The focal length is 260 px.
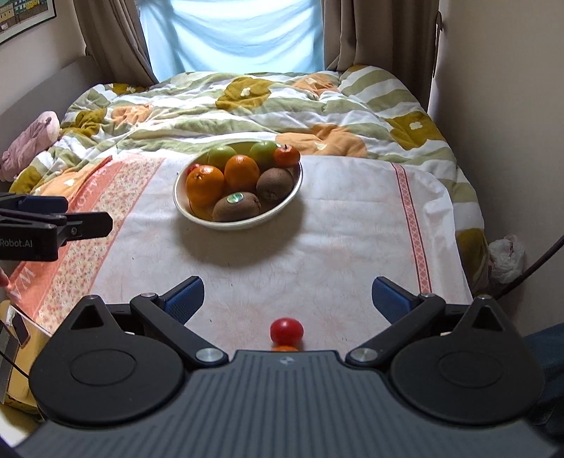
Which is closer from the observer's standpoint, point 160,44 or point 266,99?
point 266,99

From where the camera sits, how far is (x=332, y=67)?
1.230m

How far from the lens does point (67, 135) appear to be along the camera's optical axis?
863 millimetres

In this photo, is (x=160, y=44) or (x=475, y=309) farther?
(x=160, y=44)

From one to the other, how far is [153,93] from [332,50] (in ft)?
3.328

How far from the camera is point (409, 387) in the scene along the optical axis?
0.043 meters

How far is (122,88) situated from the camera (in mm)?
1263

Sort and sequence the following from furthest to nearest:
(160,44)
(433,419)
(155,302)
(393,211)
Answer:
(160,44) → (393,211) → (155,302) → (433,419)

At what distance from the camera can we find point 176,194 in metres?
0.370

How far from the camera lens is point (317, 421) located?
0.037 metres

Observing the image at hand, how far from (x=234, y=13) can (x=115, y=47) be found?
2.596 feet

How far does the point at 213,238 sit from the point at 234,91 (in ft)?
2.955

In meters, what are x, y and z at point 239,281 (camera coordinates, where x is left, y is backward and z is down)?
(0.056, -0.310, 0.078)

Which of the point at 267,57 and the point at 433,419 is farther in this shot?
the point at 267,57

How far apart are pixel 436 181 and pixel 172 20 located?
174.0cm

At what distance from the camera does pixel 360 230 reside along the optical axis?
35.0 centimetres

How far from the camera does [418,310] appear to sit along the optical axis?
77 mm

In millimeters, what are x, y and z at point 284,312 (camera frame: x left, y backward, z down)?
(1, -281, 106)

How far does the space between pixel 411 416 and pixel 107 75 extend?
202.5cm

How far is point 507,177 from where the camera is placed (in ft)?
2.085

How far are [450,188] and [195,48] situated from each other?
161.8 centimetres

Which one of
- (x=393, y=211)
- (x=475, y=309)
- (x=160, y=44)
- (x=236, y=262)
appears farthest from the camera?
(x=160, y=44)

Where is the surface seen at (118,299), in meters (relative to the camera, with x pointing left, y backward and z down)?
(0.226, -0.291, 0.111)
